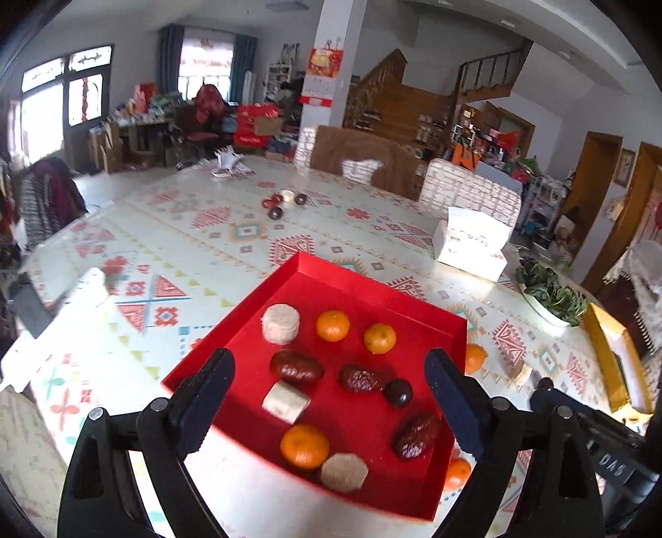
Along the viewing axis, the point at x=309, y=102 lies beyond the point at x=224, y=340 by 1.9 metres.
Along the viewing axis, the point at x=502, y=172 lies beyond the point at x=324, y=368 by 1.9 metres.
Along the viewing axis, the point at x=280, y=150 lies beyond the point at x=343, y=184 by 1.7 metres.
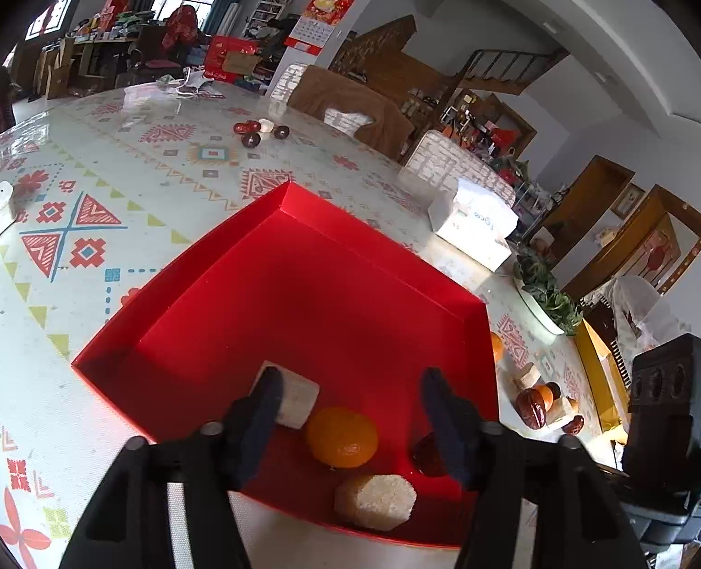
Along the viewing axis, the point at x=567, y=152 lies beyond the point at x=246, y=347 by 3.1 metres.
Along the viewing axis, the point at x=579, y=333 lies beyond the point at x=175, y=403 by 0.4 metres.
